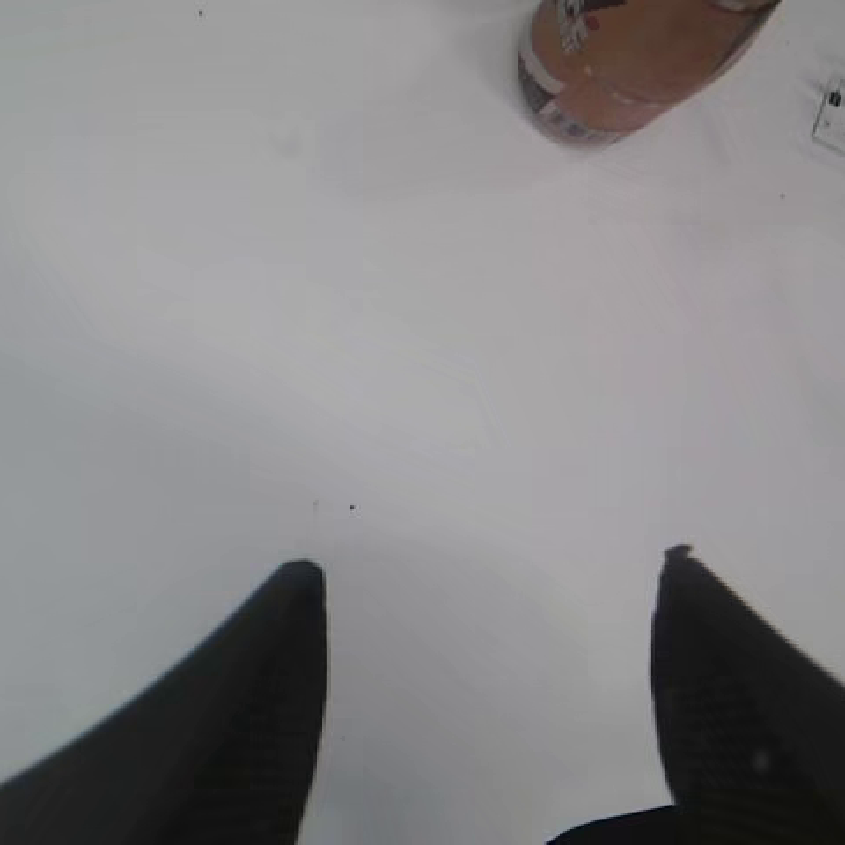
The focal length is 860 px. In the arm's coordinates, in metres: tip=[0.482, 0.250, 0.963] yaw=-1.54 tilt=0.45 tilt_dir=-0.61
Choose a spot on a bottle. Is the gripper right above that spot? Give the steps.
Bottle: at (606, 66)
Spot straight below the gripper: (331, 476)
Error right in the picture ~ 0.073 m
Error up in the picture ~ 0.129 m
Picture right, in the arm's axes = (cos(yaw), sin(yaw)) = (cos(-1.54), sin(-1.54)) = (0.031, -1.000)
Picture up, in the arm's axes = (-sin(yaw), cos(yaw)) = (1.000, 0.031)
Move = error right * picture right + error up * picture up = 0.073 * (0.031, -1.000) + 0.129 * (1.000, 0.031) = (0.131, -0.069) m
Target = tip + move = (0.482, 0.250) + (0.131, -0.069) = (0.613, 0.181) m
Distance to move = sqrt(0.131**2 + (-0.069)**2) = 0.148 m
Lined up (within 0.02 m)? 0.148 >= 0.02, so no
